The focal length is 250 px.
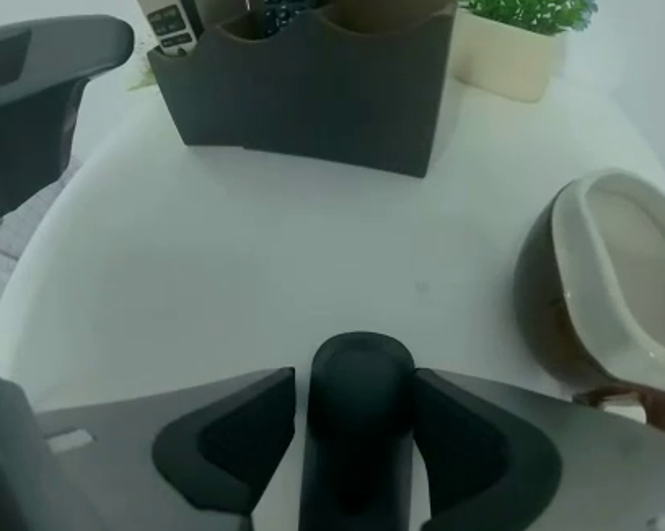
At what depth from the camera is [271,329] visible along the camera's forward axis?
127mm

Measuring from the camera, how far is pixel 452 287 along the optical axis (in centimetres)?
12.1

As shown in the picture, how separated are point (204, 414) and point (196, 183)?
0.20m

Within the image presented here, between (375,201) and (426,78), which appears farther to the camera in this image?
(375,201)

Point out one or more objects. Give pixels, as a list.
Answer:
- black remote control (356, 491)
- small potted plant (522, 17)

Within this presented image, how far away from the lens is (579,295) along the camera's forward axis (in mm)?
55

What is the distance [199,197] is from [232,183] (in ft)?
0.10

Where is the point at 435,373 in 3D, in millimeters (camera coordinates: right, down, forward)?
(39, 42, 85)

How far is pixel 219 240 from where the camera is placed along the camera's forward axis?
16.1 centimetres

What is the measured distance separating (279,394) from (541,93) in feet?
1.21

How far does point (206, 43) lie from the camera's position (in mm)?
129

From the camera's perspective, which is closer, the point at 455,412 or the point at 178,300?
the point at 455,412

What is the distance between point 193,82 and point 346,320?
0.715 feet

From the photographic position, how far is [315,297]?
0.13m

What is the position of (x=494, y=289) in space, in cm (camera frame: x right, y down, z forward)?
(8.7, 1.4, 11.6)

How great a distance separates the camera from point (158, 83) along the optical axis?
0.555 ft

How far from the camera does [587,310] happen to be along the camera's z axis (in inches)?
2.09

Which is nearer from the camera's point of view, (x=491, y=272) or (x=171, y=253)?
(x=491, y=272)
